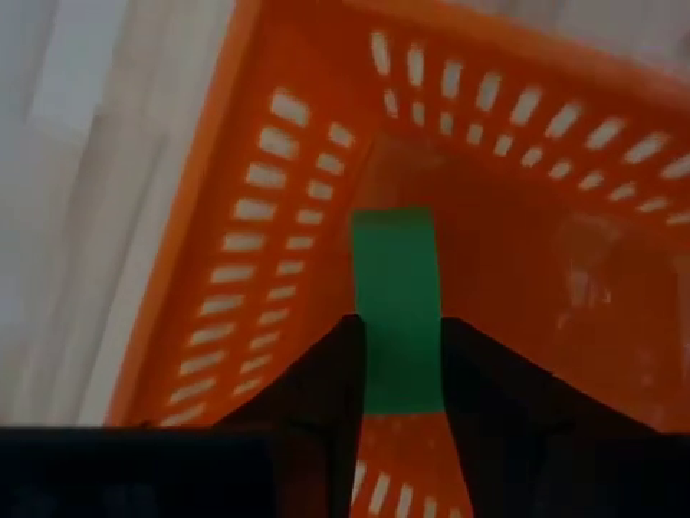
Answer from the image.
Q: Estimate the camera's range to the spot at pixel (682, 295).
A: Approximately 11 cm
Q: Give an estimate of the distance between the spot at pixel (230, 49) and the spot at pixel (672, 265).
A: Approximately 11 cm
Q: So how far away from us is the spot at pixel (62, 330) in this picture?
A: Approximately 15 cm
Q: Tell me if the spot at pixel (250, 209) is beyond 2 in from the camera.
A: Yes
